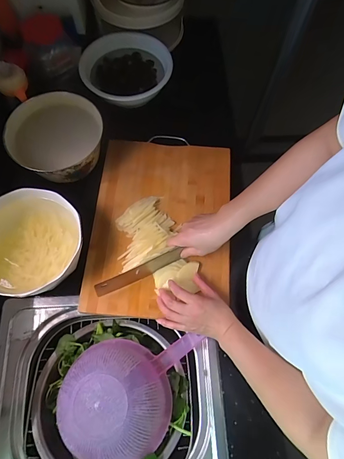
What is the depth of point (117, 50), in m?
0.766
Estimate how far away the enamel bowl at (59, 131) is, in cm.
67.9
